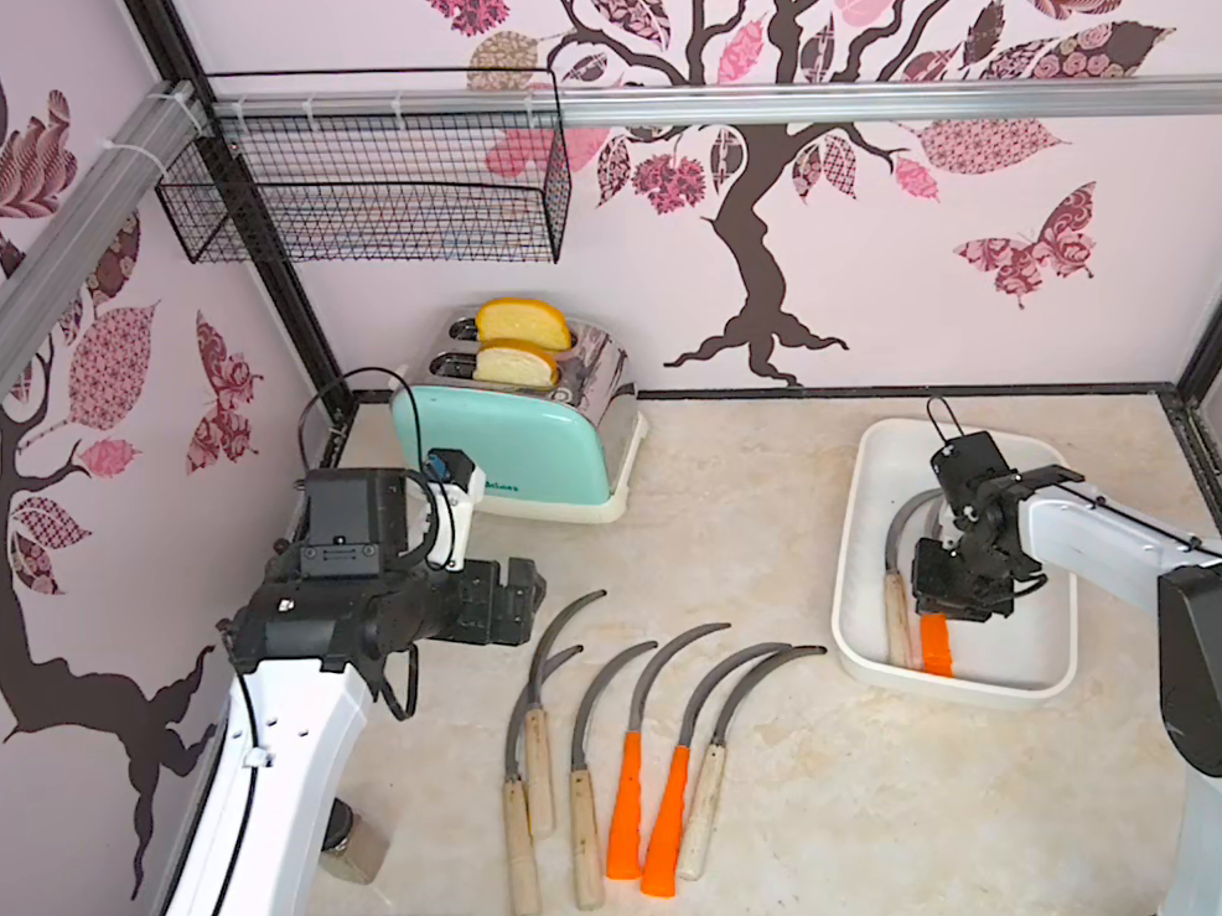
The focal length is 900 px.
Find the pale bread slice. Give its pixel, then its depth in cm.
(512, 363), 99.7 cm
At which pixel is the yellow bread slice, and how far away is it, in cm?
(557, 334), 103.4 cm
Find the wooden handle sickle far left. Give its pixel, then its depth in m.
(524, 868), 0.831 m
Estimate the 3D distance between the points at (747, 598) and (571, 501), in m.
0.24
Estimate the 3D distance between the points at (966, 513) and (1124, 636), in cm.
35.4
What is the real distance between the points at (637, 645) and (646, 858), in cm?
23.3
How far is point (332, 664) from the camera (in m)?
0.50
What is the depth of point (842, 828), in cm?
87.1
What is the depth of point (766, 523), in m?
1.11
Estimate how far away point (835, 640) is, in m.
0.92
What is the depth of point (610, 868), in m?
0.83
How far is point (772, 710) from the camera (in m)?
0.95
